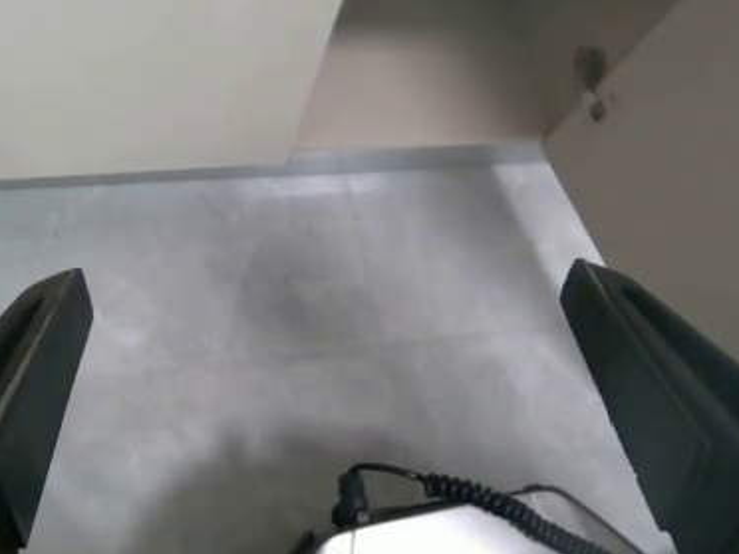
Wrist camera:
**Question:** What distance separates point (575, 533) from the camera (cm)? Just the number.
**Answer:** 61.2

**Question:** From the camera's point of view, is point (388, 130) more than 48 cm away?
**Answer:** yes

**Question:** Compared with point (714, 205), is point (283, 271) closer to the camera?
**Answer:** no

